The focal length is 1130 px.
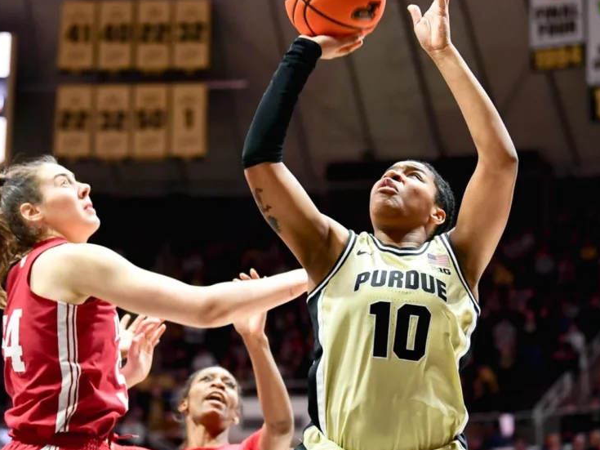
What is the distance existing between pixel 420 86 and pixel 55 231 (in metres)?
17.1

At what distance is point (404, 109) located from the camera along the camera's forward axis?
2111cm

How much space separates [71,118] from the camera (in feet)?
64.5

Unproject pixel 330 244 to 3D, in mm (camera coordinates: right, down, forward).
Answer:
(96, 62, 3600)

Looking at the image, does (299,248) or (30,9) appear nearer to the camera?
(299,248)

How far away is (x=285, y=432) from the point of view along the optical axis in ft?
16.1

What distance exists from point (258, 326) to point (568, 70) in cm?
1658

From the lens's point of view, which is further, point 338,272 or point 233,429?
point 233,429

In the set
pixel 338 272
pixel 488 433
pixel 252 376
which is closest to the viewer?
pixel 338 272

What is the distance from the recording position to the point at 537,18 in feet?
57.0

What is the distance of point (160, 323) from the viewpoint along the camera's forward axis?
4.75 metres

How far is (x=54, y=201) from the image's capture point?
3.95 meters

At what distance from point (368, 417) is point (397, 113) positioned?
1813 centimetres

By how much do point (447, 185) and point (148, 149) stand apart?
1570 centimetres

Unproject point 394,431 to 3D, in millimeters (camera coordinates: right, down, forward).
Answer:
(277, 604, 3327)

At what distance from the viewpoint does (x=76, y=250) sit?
3609 mm

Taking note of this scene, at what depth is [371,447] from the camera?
333 cm

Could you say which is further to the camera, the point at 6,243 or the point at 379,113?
the point at 379,113

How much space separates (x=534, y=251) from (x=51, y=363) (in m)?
17.3

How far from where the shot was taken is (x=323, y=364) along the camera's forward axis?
3480 millimetres

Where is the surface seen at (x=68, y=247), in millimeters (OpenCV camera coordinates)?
(-756, 72, 3673)

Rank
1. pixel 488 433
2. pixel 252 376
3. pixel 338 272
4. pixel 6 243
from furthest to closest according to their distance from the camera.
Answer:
1. pixel 252 376
2. pixel 488 433
3. pixel 6 243
4. pixel 338 272

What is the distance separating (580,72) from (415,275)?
1746cm
